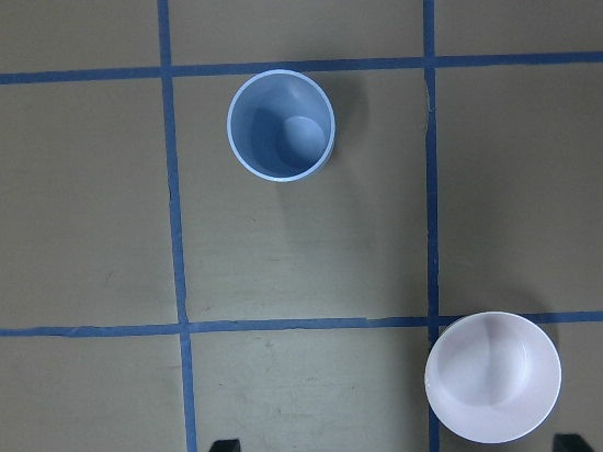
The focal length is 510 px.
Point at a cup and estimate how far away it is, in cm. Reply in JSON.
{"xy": [493, 364], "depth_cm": 48.5}
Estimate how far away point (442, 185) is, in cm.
47.0
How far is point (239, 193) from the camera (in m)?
0.47
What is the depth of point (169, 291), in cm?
48.6
